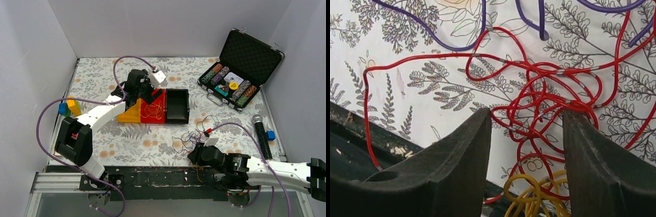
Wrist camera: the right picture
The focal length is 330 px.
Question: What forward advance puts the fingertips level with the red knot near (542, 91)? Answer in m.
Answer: about 0.013 m

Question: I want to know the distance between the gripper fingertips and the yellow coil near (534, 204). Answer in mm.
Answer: about 49 mm

